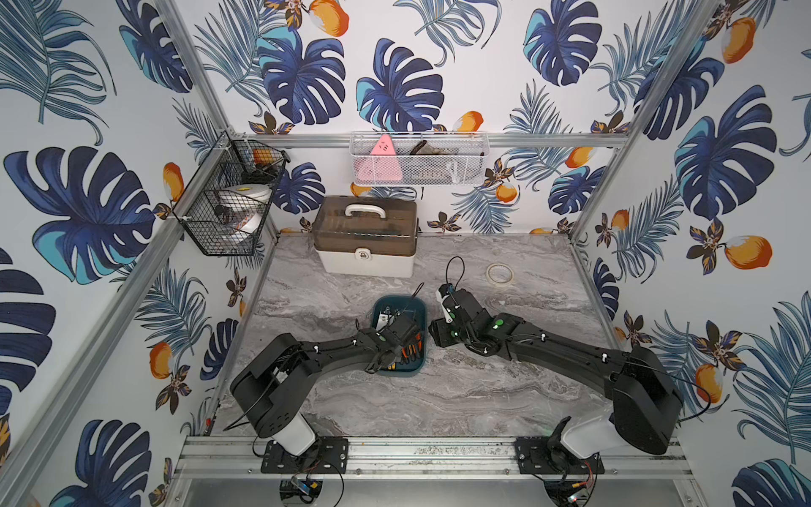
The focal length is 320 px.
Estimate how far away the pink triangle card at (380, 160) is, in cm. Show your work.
Edges: (380, 139), (380, 181)
Real size ≈ 11.5 cm
Size in the image = 181 − 139 = 42 px
Distance = focal length × real size ÷ size in the image = 320 × 11.5 ÷ 42 = 87.6 cm
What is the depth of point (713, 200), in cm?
69.6
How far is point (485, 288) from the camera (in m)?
1.075
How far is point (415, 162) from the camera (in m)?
0.958
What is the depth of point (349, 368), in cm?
58.6
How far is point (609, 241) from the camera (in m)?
1.063
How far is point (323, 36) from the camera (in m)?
0.758
